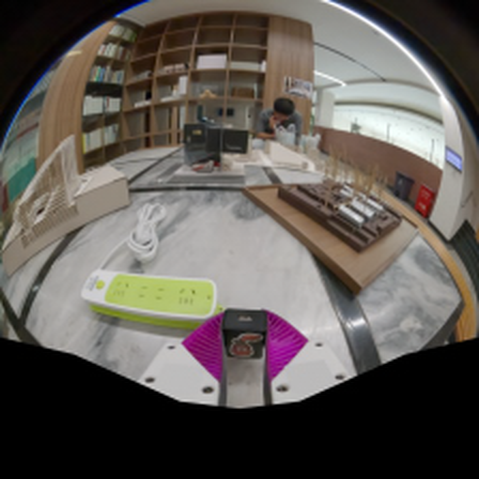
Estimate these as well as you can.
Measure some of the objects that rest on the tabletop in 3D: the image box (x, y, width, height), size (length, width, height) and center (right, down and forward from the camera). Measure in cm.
- green white power strip: [81, 269, 141, 60]; [20.0, 5.9, 3.1]; [-12.6, 8.0, 21.0] cm

